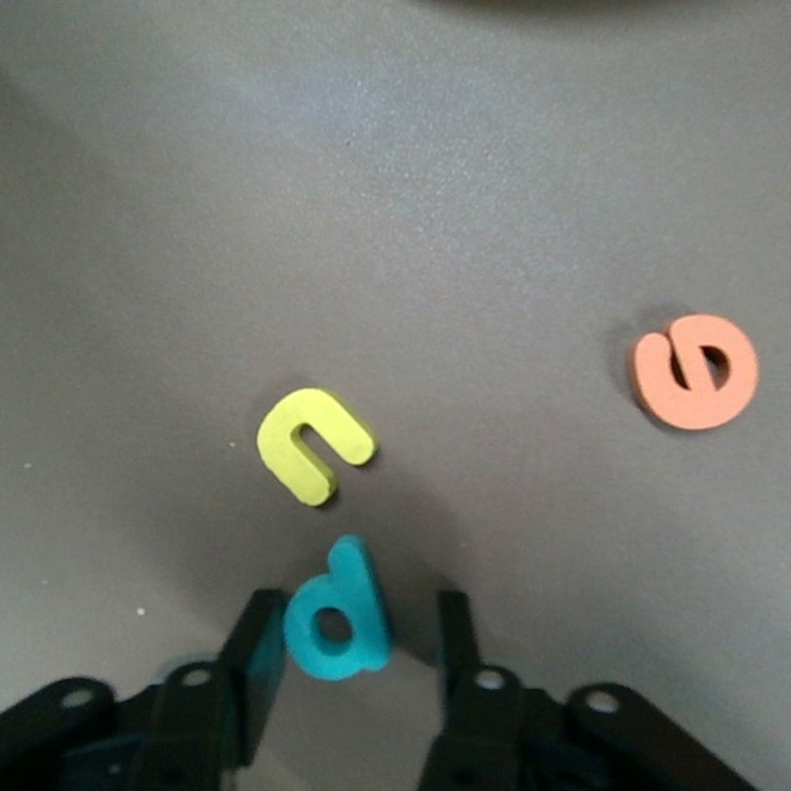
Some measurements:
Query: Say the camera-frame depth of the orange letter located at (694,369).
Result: Depth: 14.1 centimeters.
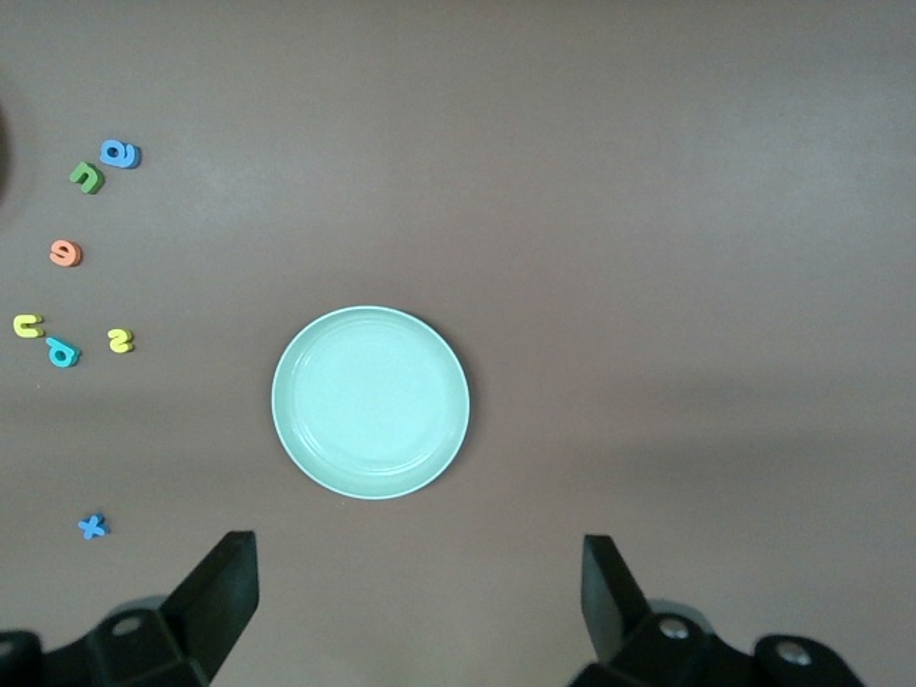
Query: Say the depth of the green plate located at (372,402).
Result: Depth: 57.5 centimeters.
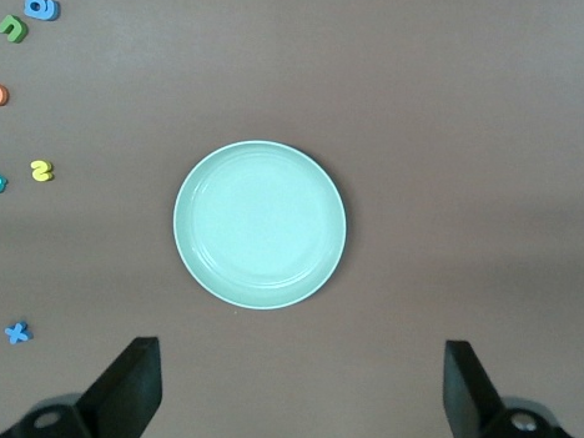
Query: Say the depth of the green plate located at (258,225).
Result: Depth: 57.5 centimeters.
